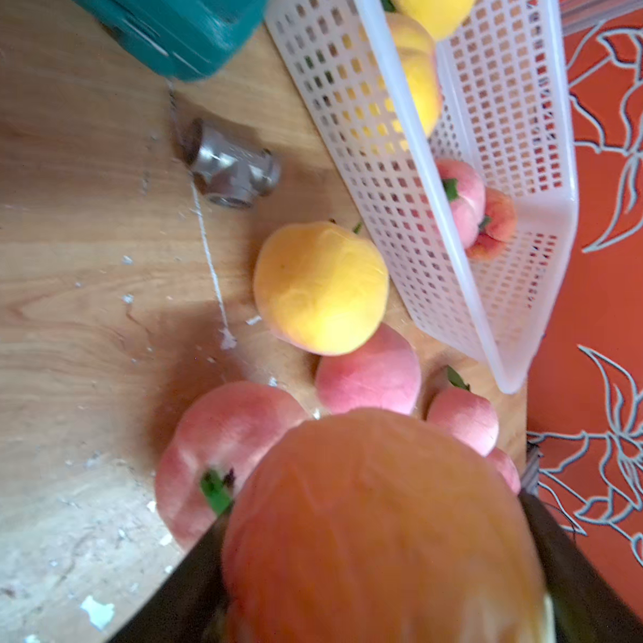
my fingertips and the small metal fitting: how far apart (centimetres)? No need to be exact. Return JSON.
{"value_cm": 21}
